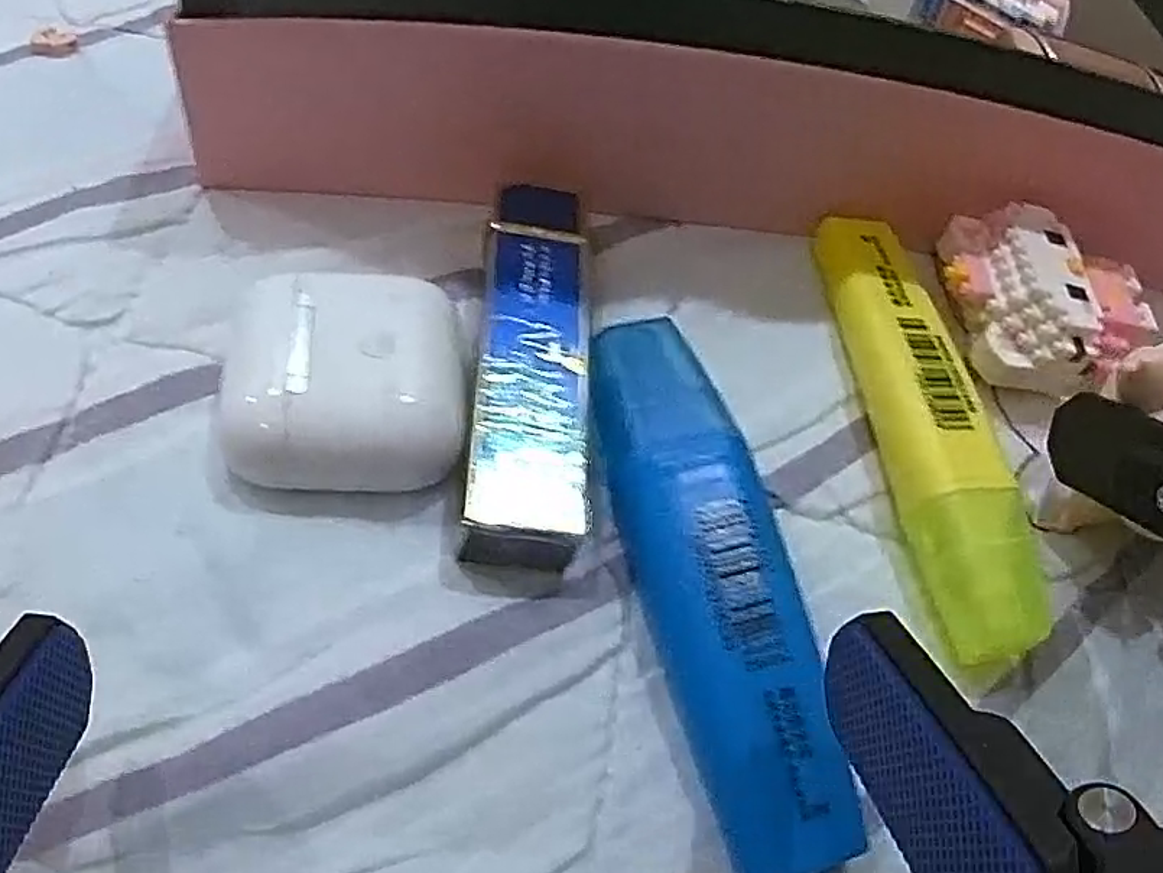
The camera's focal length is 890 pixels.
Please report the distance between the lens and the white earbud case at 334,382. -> 14.7 centimetres
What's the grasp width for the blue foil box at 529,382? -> 2.0 centimetres
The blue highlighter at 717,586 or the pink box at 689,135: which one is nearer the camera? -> The blue highlighter
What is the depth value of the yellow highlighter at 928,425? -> 14.9 centimetres
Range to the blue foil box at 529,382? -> 15.2 centimetres
